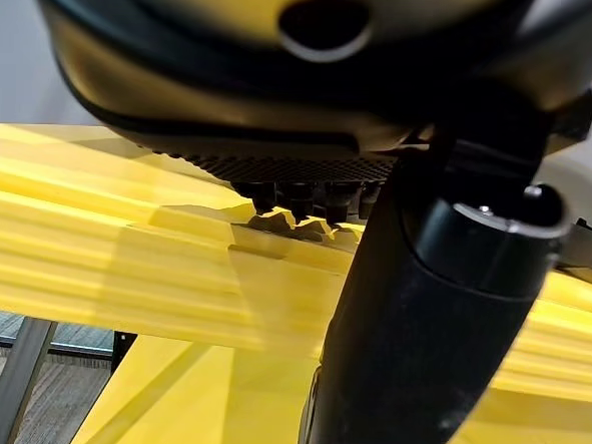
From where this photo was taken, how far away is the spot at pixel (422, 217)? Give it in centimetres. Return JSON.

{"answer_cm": 5.8}

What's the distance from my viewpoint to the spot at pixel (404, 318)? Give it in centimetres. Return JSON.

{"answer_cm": 6.2}

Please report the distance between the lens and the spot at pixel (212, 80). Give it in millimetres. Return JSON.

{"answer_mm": 57}

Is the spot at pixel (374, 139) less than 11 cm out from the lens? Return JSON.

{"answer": true}

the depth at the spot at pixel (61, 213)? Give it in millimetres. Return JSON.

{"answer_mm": 113}

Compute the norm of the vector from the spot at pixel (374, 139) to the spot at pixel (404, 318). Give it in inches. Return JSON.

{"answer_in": 1.5}

